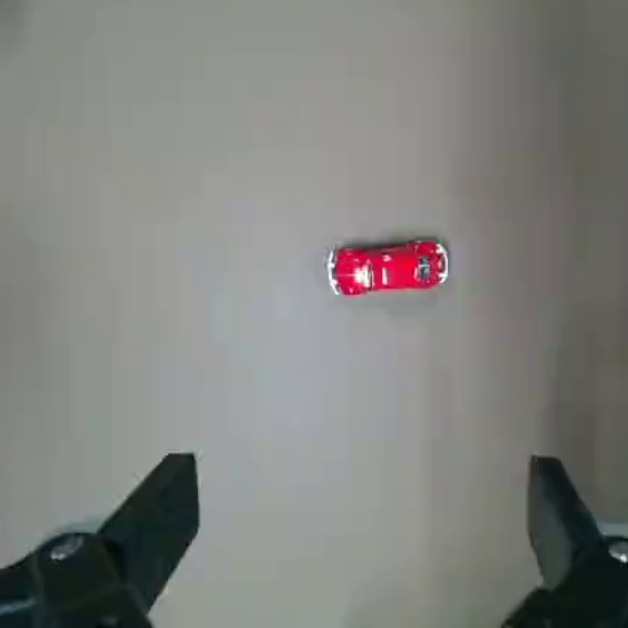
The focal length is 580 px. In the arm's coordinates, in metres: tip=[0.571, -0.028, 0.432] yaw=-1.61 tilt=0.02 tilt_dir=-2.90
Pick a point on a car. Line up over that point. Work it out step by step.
Car: at (387, 270)
Going straight down, the gripper lands at: (393, 271)
Offset right in the picture ≈ -0.006 m
Offset up in the picture ≈ 0.001 m
Picture right, in the arm's axes = (cos(yaw), sin(yaw)) = (cos(-1.61), sin(-1.61)) = (-0.039, -0.999)
Picture up, in the arm's axes = (-sin(yaw), cos(yaw)) = (0.999, -0.039)
Move = offset right × picture right + offset up × picture up = -0.006 × (-0.039, -0.999) + 0.001 × (0.999, -0.039) = (0.001, 0.006) m
New position = tip + move = (0.571, -0.028) + (0.001, 0.006) = (0.572, -0.022) m
Distance to move = √(0.001² + 0.006²) = 0.006 m
Lined up before the move (within 0.02 m)? 0.006 < 0.02, so yes
